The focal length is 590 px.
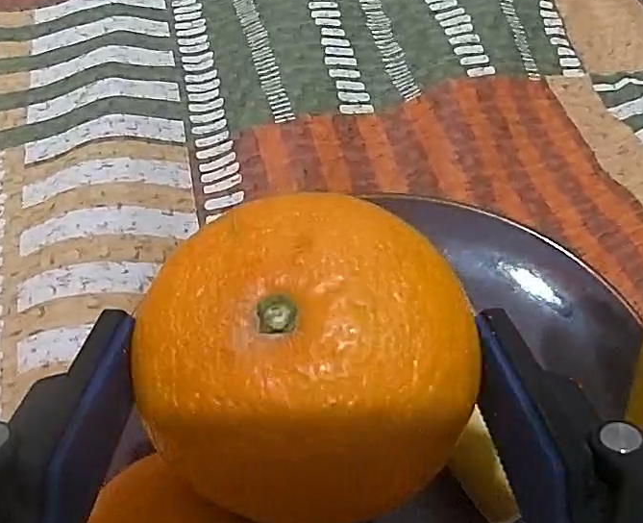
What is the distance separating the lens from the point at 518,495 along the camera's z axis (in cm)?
8.8

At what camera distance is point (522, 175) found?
24.9 cm

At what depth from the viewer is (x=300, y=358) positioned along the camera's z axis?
91mm

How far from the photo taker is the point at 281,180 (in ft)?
0.781

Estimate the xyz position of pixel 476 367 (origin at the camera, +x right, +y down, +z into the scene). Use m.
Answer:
(0.027, 0.019, 0.102)

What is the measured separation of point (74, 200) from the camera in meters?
0.217

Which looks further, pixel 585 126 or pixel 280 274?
pixel 585 126

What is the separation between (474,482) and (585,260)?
11.1 centimetres

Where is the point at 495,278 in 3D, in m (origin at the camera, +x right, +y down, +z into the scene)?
(0.063, 0.007, 0.208)

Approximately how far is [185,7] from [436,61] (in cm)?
13.9

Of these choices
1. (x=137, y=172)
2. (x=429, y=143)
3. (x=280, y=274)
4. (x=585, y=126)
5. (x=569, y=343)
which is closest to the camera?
(x=280, y=274)

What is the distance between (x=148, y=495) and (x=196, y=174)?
0.506 feet

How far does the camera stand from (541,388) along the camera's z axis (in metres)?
0.091

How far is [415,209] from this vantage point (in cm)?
21.8

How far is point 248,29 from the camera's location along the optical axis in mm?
279

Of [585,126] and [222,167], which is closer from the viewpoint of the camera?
[222,167]

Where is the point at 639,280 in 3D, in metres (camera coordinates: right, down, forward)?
(0.130, 0.012, 0.218)

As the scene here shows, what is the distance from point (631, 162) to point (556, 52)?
0.080m

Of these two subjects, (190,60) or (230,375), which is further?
(190,60)

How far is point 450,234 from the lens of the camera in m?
0.214

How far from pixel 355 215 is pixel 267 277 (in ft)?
0.069

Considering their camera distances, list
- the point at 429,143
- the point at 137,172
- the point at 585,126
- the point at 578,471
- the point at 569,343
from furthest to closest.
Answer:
the point at 585,126
the point at 429,143
the point at 137,172
the point at 569,343
the point at 578,471

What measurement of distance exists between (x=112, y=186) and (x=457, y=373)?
0.553ft
